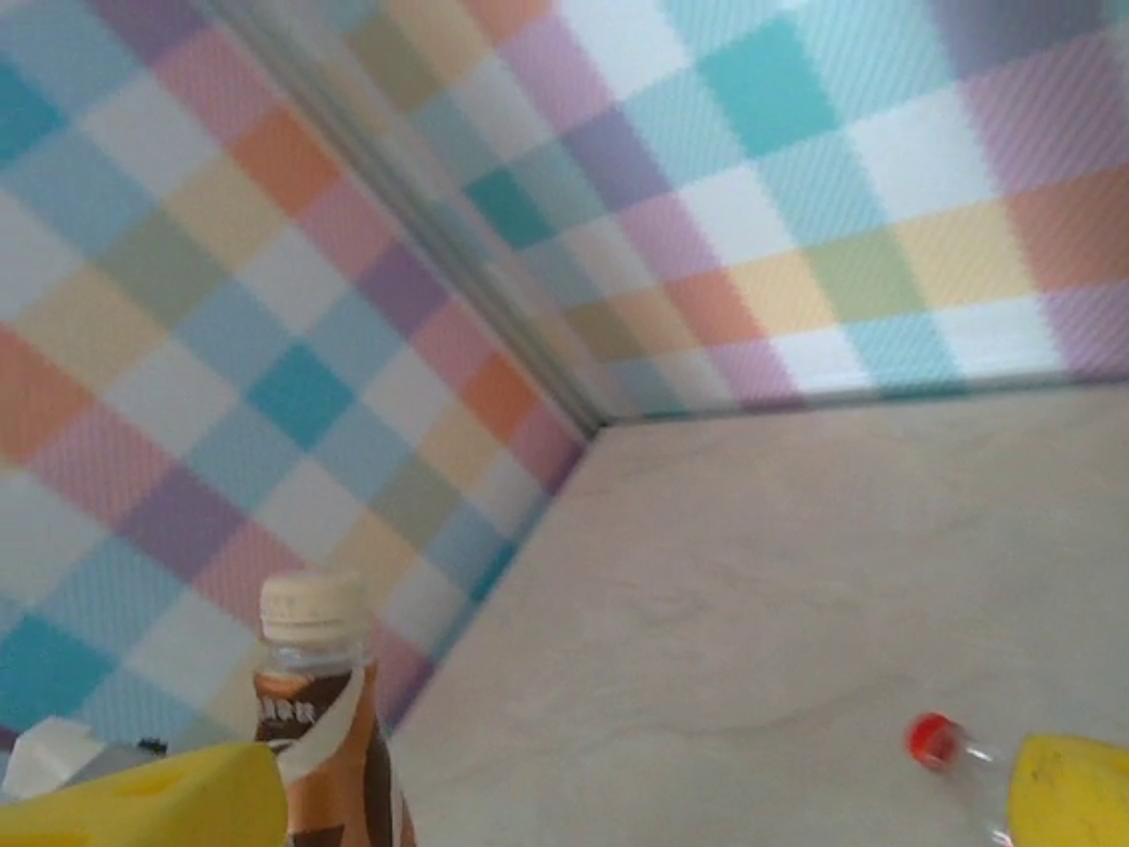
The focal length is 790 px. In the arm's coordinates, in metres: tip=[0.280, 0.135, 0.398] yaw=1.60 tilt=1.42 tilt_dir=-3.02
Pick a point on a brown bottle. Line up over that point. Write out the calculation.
Brown bottle: at (331, 803)
Spot straight below the gripper: below the picture
Gap right in the picture ≈ -0.152 m
Gap up in the picture ≈ 0.078 m
Picture right, in the arm's axes = (cos(yaw), sin(yaw)) = (cos(1.60), sin(1.60)) = (-0.029, 1.000)
Picture up, in the arm's axes = (-sin(yaw), cos(yaw)) = (-1.000, -0.029)
Move = gap right × picture right + gap up × picture up = -0.152 × (-0.029, 1.000) + 0.078 × (-1.000, -0.029) = (-0.074, -0.154) m
New position = tip + move = (0.280, 0.135) + (-0.074, -0.154) = (0.206, -0.019) m
Distance to move = √((-0.074)² + (-0.154)²) = 0.171 m
Lined up already (within 0.02 m)? 0.171 ≥ 0.02, so no
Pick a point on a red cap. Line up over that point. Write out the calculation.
Red cap: at (931, 739)
Spot straight below the gripper: below the picture
Gap right in the picture ≈ -0.021 m
Gap up in the picture ≈ 0.224 m
Picture right, in the arm's axes = (cos(yaw), sin(yaw)) = (cos(1.60), sin(1.60)) = (-0.029, 1.000)
Picture up, in the arm's axes = (-sin(yaw), cos(yaw)) = (-1.000, -0.029)
Move = gap right × picture right + gap up × picture up = -0.021 × (-0.029, 1.000) + 0.224 × (-1.000, -0.029) = (-0.223, -0.027) m
New position = tip + move = (0.280, 0.135) + (-0.223, -0.027) = (0.057, 0.108) m
Distance to move = √((-0.223)² + (-0.027)²) = 0.225 m
Lined up already (within 0.02 m)? 0.225 ≥ 0.02, so no
